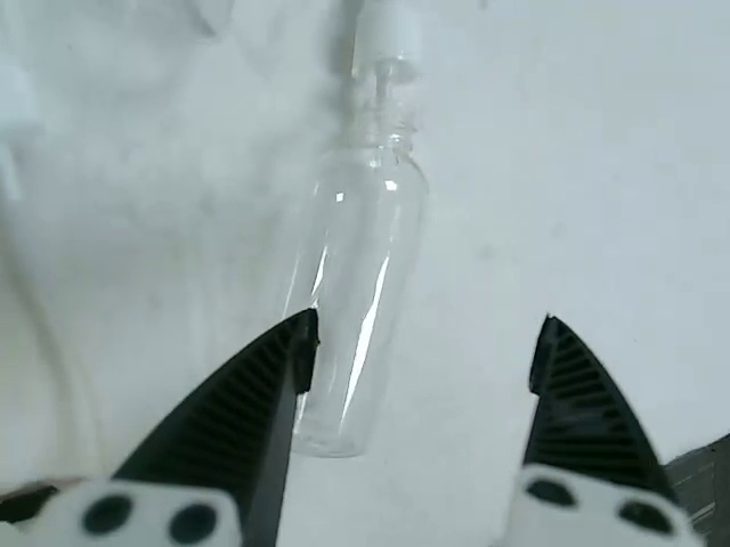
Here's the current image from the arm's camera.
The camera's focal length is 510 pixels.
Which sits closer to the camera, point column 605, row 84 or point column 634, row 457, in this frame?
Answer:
point column 634, row 457
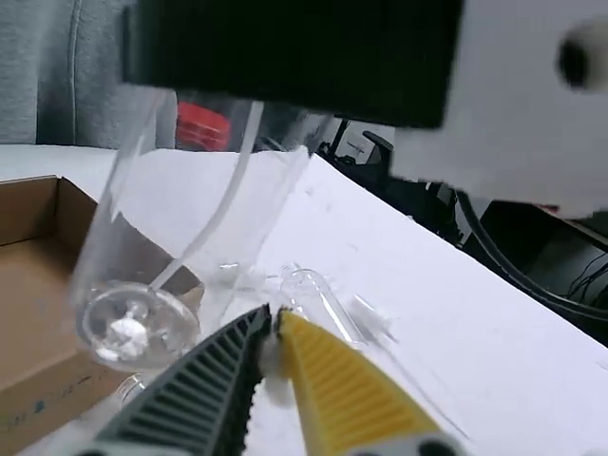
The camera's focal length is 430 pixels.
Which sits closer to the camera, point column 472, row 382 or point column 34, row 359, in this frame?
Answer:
point column 34, row 359
